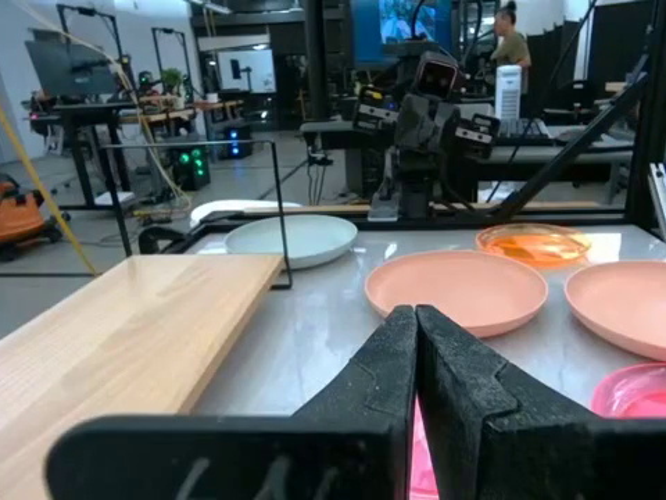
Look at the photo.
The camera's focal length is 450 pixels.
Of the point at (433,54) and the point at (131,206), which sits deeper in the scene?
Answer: The point at (131,206).
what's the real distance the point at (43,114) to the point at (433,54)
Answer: 4.19 m.
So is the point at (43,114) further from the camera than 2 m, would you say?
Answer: Yes.
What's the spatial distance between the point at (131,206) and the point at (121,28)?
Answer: 1.59 m.
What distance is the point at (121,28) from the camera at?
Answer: 4.23 m.
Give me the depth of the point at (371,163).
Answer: 1.17 m.
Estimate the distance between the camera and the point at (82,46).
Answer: 3.89 m.
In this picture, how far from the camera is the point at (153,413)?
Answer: 0.29 m.
